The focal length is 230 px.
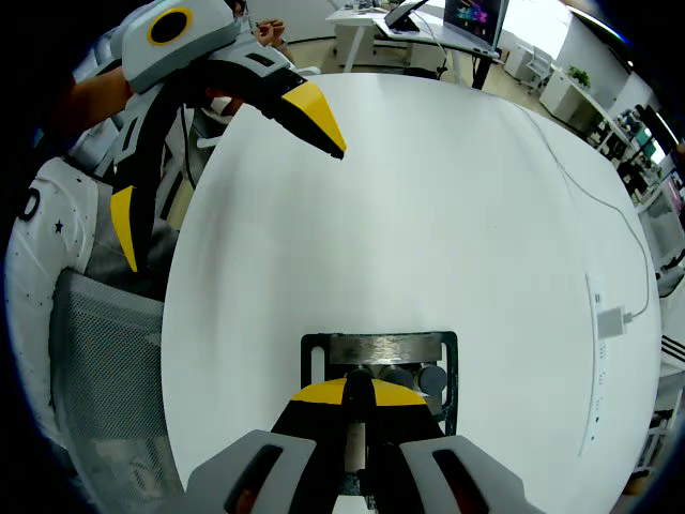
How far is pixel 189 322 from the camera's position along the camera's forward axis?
7.65 inches

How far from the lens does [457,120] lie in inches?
11.11

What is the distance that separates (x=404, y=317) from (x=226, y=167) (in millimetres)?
296

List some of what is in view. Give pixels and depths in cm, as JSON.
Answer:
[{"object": "vials", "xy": [435, 379], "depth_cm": 12.1}]

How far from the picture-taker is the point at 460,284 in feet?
0.663

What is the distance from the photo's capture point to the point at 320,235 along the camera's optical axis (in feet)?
0.722

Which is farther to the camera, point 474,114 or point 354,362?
point 474,114

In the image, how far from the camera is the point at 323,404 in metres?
0.077

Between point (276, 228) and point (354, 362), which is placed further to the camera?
point (276, 228)

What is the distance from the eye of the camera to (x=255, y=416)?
167mm

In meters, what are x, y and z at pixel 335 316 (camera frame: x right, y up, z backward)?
(-0.014, -0.039, -0.196)

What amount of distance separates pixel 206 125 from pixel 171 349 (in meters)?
0.741

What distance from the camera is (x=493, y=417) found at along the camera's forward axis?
159 millimetres

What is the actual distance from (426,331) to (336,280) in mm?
93

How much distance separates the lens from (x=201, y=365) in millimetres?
181

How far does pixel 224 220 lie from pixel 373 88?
341mm

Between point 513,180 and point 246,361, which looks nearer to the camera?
point 246,361

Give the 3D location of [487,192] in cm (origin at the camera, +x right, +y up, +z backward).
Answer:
(16.9, 10.0, -23.6)
